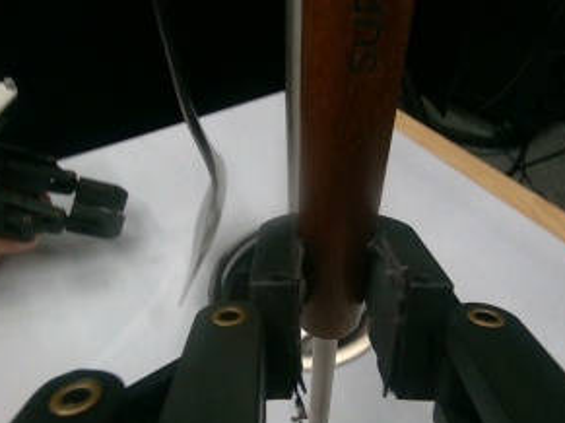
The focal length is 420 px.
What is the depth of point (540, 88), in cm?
138.3
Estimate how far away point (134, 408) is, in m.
0.062
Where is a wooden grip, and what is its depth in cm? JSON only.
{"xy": [356, 30], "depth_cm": 6.6}
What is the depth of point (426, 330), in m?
0.074
